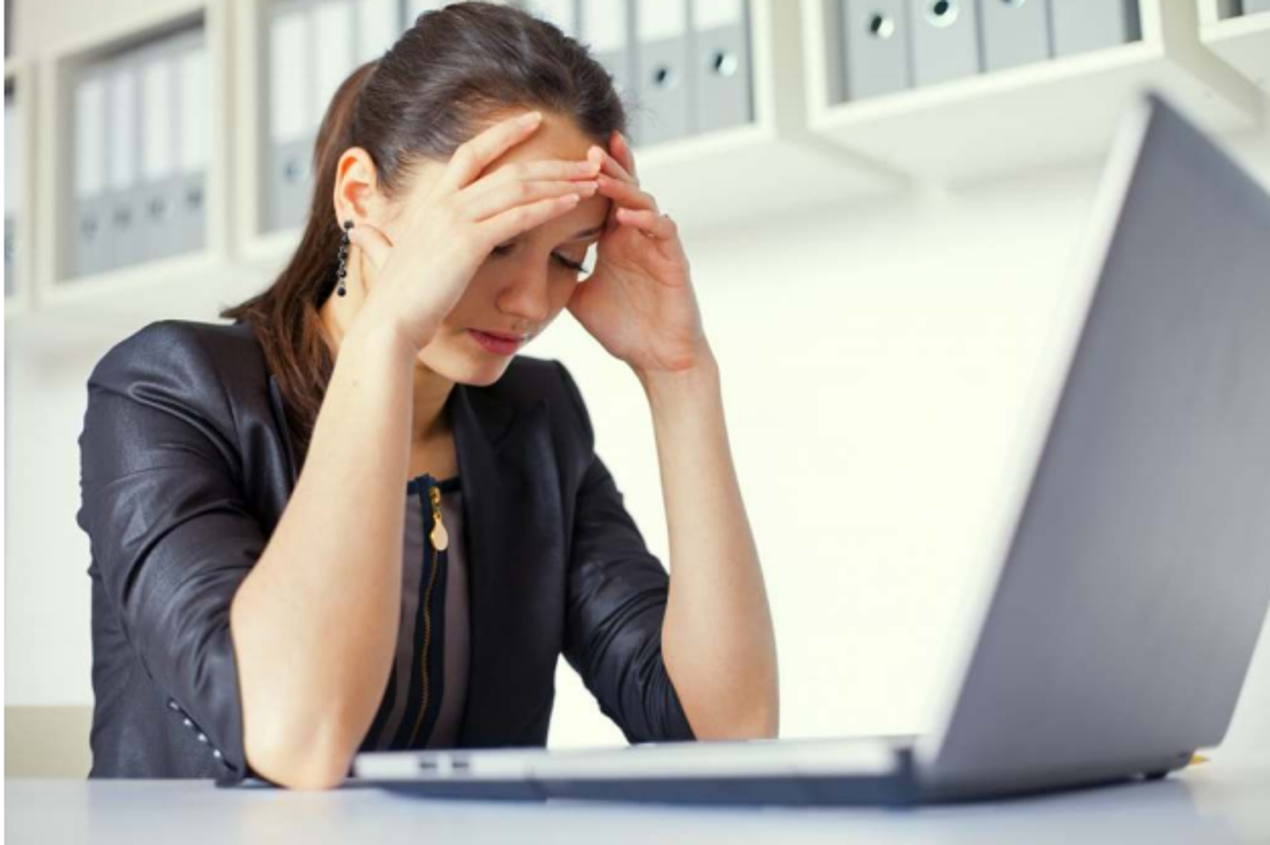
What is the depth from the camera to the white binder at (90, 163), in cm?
255.9
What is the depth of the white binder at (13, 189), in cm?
275.0
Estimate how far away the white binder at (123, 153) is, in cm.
252.0
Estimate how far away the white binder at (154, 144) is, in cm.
248.0
